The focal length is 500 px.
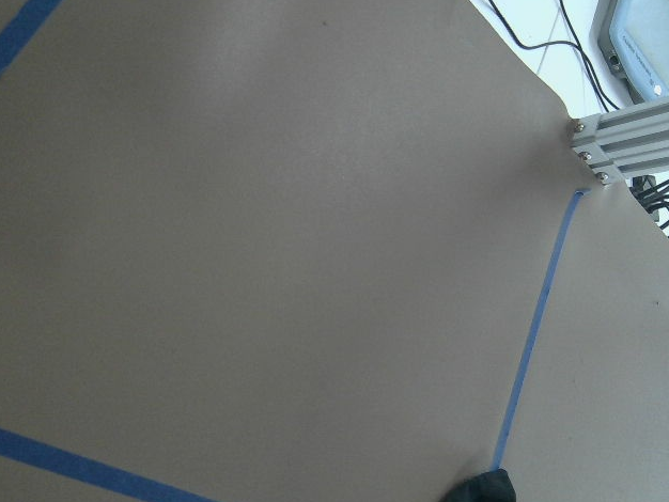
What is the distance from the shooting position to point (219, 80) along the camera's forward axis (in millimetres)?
276

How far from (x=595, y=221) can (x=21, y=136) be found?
1.527ft

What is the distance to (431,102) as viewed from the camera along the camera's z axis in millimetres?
366

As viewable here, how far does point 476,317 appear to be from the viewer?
0.375 meters

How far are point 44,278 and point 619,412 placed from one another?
0.499 metres

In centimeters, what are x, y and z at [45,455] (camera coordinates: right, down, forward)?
(-12.8, 9.1, 22.0)

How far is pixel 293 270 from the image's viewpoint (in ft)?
0.962

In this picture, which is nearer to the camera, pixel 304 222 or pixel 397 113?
pixel 304 222

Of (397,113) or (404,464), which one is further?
(397,113)

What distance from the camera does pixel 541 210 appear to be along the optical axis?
1.407 ft

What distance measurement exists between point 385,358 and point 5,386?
0.680 feet

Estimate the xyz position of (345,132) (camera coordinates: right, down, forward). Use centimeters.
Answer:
(0.7, -7.6, 32.1)

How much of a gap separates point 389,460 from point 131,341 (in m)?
0.178

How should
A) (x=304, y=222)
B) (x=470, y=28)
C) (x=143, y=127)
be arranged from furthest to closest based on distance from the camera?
(x=470, y=28)
(x=304, y=222)
(x=143, y=127)

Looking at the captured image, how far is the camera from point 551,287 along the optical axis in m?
0.431

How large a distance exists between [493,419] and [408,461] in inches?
3.53

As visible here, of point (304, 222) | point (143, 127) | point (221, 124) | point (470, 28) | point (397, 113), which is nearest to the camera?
point (143, 127)

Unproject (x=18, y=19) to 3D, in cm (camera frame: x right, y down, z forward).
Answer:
(-14.3, -10.5, 22.5)

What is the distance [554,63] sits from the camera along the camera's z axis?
0.639 metres

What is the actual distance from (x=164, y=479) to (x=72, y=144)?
0.552 ft

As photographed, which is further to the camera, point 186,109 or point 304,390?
point 304,390

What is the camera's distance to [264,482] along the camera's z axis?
27.3 cm

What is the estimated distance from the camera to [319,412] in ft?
0.965
